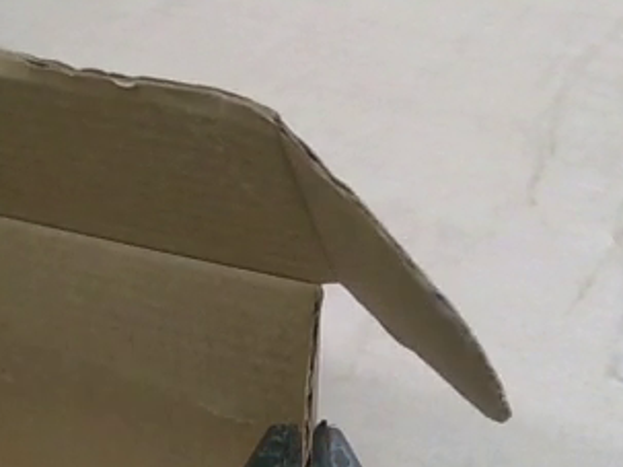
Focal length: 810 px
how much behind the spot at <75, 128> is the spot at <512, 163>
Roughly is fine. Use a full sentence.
Taking the spot at <75, 128> as the reference, the spot at <512, 163> is farther away by 25 cm.

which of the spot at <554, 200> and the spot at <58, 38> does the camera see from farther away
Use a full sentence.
Between the spot at <554, 200> and the spot at <58, 38>, the one lying at greater depth is the spot at <58, 38>.

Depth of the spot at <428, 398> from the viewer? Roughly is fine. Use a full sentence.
Judging by eye, the spot at <428, 398> is 31 cm from the camera.

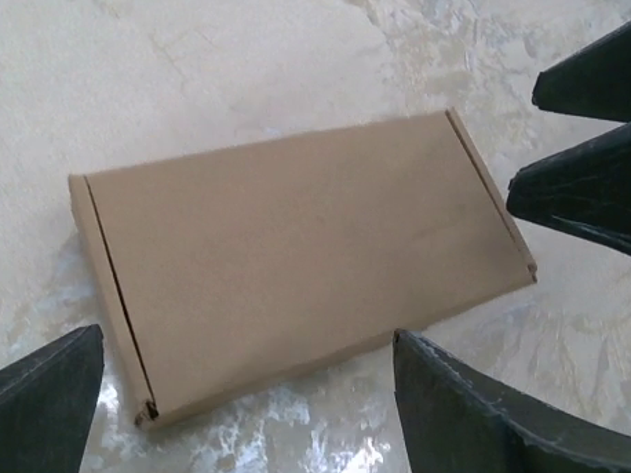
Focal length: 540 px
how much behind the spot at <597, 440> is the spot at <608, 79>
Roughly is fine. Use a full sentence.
Taking the spot at <597, 440> as the reference, the spot at <608, 79> is farther away by 12 cm.

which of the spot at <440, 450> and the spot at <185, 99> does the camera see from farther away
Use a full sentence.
Between the spot at <440, 450> and the spot at <185, 99>, the one lying at greater depth is the spot at <185, 99>.

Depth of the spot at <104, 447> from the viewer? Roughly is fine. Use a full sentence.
Judging by eye, the spot at <104, 447> is 20 cm from the camera.

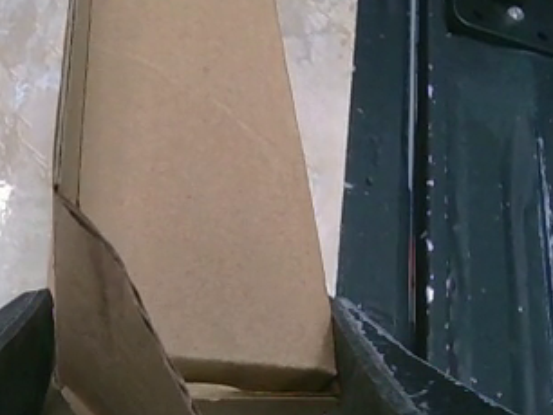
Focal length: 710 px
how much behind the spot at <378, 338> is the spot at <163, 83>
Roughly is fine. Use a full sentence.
Taking the spot at <378, 338> as the reference, the spot at <163, 83> is farther away by 3 cm.

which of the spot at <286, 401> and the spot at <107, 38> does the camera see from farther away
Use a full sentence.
Between the spot at <286, 401> and the spot at <107, 38>, the one lying at greater depth is the spot at <107, 38>.

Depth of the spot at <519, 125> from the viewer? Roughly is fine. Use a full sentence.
Judging by eye, the spot at <519, 125> is 37 cm from the camera.

